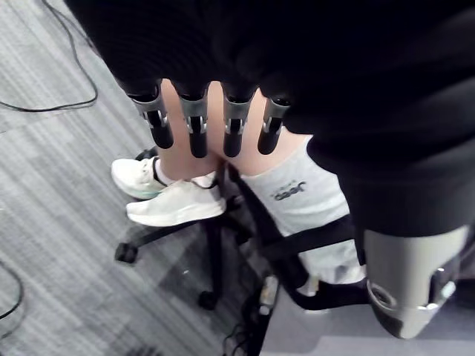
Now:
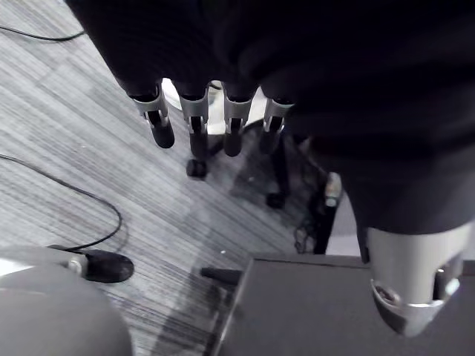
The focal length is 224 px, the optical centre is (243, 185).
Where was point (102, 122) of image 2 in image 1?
[36, 188]
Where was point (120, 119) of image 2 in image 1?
[58, 188]
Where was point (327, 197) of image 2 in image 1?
[262, 304]
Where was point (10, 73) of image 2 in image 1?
out of view
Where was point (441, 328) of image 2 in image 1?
out of view
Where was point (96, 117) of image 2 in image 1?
[30, 182]
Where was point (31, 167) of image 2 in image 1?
out of view
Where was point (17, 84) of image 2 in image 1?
out of view
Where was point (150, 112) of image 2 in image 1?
on the gripper
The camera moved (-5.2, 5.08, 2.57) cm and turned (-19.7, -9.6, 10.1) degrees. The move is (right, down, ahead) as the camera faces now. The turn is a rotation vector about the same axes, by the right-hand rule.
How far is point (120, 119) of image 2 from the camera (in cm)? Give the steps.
Match in image 1: (58, 188)
Lens distortion: small
Corrected for the turn = (58, 188) rotated by (19.7, 9.6, -10.1) degrees = (106, 140)
Disparity in y = 140 - 119 = 21 px
Pixels from centre = 140 - 185 = -45 px
Depth = (focal length * move down - pixels from centre * move ahead) / disparity = (224 * 5.08 - (-45) * 2.57) / 21 = (1137.92 - (-115.65)) / 21 = 1253.57 / 21 = 59.7 cm
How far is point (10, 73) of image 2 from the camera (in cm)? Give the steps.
Match in image 1: out of view, so can't triangulate
Depth: about 51.0 cm
